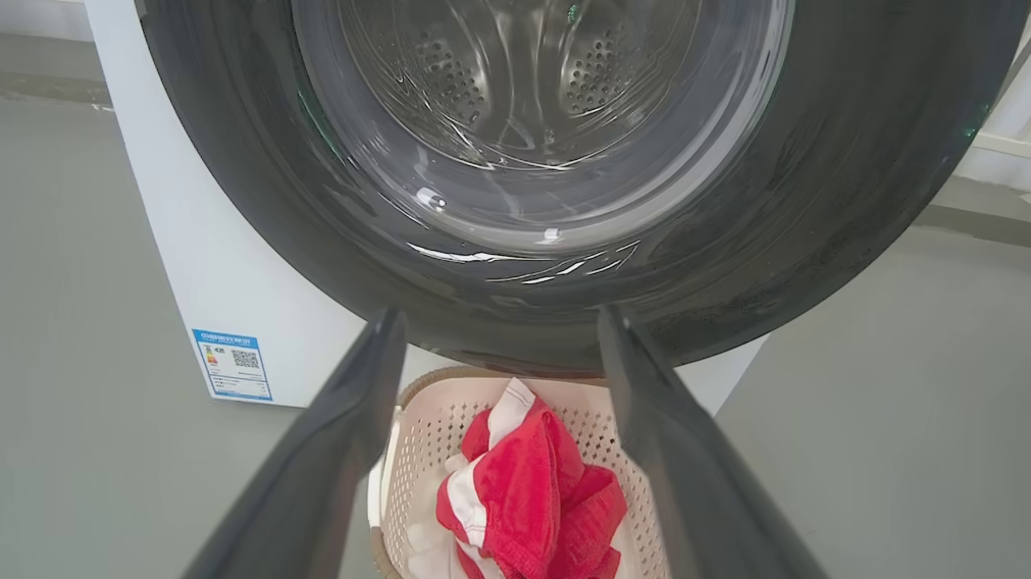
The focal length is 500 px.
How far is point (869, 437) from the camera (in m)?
0.753
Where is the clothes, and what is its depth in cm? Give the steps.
Location: (523, 507)
Endpoints: (465, 573), (583, 461)
Size in the image = sqrt((583 - 465)^2 + (573 - 461)^2) = 163 px
Actual size ≈ 15.5 cm
Depth = focal length * actual size / size in the image = 500 * 15.5 / 163 = 47.5 cm
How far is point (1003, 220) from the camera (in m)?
1.337
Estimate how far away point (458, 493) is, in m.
0.479
